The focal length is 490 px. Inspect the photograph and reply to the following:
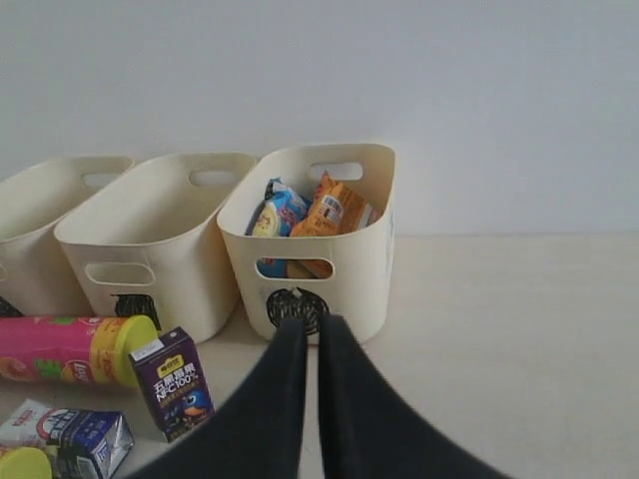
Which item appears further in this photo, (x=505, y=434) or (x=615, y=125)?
(x=615, y=125)

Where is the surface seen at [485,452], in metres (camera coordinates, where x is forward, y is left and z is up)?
(0.401, -0.135, -0.189)

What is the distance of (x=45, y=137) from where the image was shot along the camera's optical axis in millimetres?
744

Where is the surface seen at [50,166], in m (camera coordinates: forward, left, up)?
(0.750, 0.404, 0.078)

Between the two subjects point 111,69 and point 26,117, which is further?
point 26,117

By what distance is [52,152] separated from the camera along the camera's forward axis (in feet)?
2.478

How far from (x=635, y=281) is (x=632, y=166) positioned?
143 millimetres

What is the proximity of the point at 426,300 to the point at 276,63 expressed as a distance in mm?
346

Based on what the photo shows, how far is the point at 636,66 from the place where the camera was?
0.549 metres

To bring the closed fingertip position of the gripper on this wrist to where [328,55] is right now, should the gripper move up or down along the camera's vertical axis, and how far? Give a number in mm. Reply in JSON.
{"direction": "up", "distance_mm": 231}

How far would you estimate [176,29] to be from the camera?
624mm

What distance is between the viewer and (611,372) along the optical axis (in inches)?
17.93

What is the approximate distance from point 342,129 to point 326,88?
0.057 meters

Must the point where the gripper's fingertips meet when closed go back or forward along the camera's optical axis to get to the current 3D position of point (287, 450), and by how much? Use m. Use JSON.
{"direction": "back", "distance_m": 0.055}

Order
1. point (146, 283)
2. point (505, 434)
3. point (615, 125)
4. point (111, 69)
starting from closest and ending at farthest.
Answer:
point (505, 434), point (146, 283), point (615, 125), point (111, 69)

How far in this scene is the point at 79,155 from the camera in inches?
29.45

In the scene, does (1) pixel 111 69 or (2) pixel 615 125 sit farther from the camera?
(1) pixel 111 69

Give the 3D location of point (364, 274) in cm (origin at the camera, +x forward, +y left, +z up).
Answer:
(48.3, -4.6, -5.6)

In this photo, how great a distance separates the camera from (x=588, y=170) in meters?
0.616

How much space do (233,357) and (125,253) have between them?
16.0 centimetres

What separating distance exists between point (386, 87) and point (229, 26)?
208mm

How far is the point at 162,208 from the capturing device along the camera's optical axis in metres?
0.709

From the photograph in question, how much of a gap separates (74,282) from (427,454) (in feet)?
1.969

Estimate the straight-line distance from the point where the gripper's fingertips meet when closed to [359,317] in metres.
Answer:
0.398

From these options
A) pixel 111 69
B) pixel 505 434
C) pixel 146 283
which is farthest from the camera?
pixel 111 69

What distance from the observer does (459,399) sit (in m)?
0.450

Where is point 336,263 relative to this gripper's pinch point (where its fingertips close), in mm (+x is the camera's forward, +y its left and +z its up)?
(345, -19, -12)
